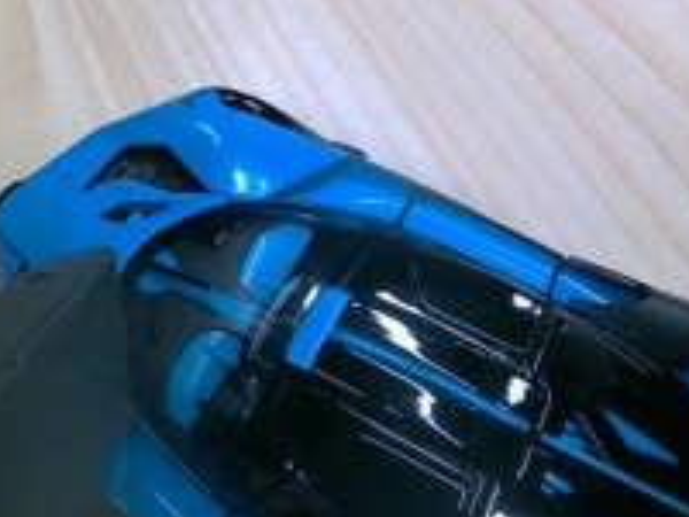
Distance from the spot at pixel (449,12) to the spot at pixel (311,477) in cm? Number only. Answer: 10.9
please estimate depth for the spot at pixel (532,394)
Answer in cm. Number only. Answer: 9.0
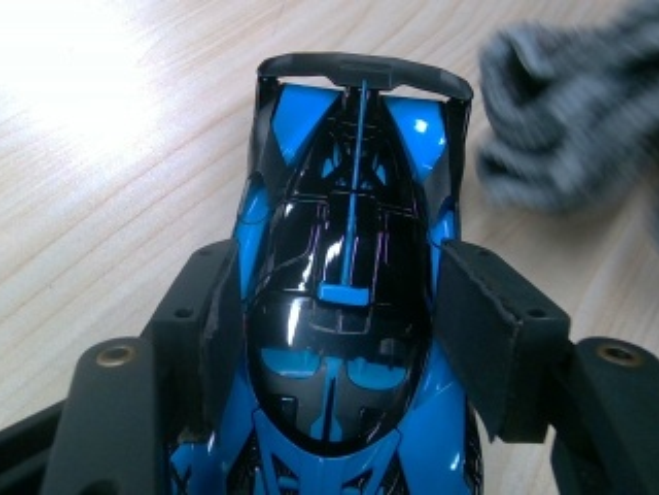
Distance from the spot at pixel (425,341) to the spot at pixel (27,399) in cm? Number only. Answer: 10.6
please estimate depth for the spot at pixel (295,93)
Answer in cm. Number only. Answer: 14.3
